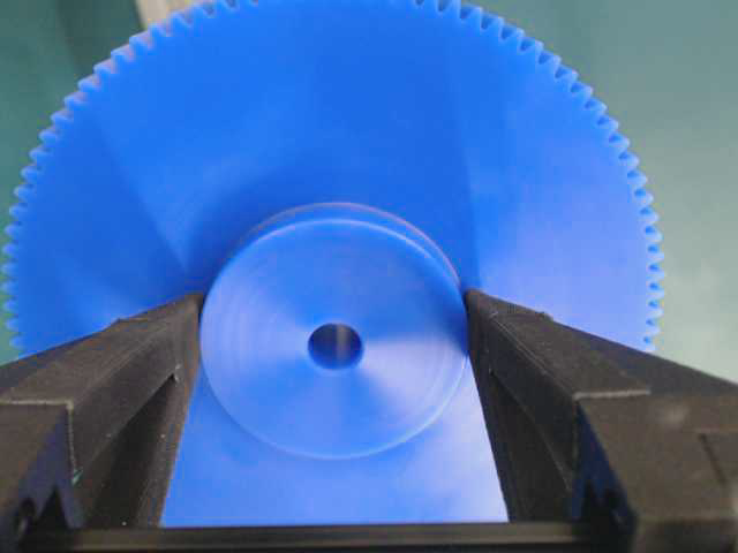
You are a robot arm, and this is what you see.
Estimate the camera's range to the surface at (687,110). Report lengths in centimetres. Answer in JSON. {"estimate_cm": 33.9}
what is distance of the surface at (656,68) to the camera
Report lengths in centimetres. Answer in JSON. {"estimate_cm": 33.4}
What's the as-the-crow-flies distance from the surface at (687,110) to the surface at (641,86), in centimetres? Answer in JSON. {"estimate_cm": 2.5}
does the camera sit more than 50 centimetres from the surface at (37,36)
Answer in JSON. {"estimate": false}
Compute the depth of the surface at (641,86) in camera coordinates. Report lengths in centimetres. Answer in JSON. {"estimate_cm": 33.6}
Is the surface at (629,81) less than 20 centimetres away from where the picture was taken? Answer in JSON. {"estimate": false}
